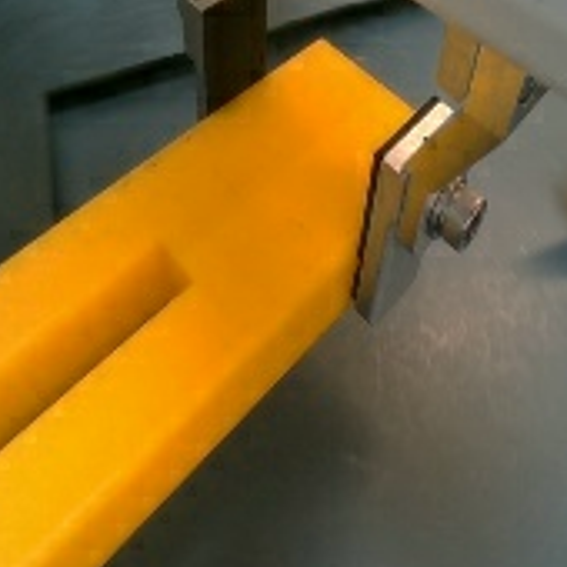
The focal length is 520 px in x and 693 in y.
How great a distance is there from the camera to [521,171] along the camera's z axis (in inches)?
9.33

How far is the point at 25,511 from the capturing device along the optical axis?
0.09 meters

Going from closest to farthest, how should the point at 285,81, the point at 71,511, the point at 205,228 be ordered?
the point at 71,511 < the point at 205,228 < the point at 285,81

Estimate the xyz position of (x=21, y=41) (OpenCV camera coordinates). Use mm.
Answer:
(-125, -86, 247)

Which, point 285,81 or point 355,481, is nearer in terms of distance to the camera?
point 285,81

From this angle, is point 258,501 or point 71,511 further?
point 258,501

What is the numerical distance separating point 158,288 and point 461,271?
134 mm

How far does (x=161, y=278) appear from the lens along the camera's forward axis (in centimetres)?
11.9

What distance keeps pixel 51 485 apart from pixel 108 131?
0.19 m

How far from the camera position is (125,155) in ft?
0.80

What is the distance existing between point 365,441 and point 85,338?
0.330ft

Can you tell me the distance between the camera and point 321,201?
125 mm

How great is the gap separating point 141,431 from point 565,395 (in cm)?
15.3

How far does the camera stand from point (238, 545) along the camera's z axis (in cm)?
15.8

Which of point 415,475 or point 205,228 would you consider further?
point 415,475

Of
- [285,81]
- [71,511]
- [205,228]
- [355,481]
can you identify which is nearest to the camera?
[71,511]

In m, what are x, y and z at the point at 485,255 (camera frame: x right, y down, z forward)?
(0.081, -0.008, 0.214)

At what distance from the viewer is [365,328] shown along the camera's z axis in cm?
19.6

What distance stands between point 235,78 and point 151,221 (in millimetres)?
43

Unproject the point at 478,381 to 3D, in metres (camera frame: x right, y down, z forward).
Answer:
(0.069, 0.026, 0.186)

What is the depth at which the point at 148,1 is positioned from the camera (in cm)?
25.8

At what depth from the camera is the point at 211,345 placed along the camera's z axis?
104 millimetres

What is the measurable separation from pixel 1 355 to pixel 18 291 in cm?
1.1
